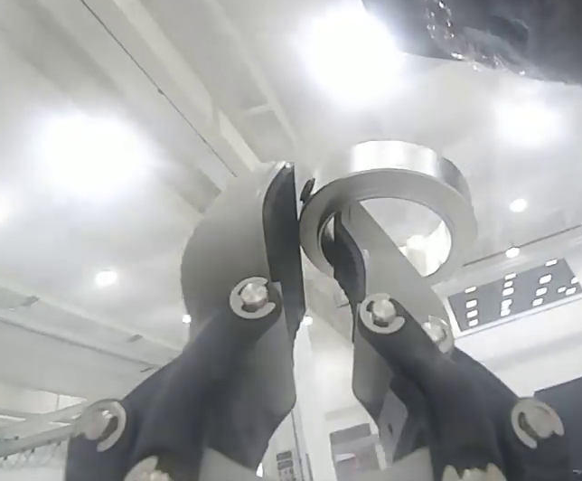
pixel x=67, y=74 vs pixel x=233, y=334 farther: Pixel x=67, y=74
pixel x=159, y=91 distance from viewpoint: 467 centimetres
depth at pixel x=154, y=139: 506 centimetres
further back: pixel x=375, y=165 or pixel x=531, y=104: Pixel x=531, y=104
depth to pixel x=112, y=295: 583 centimetres
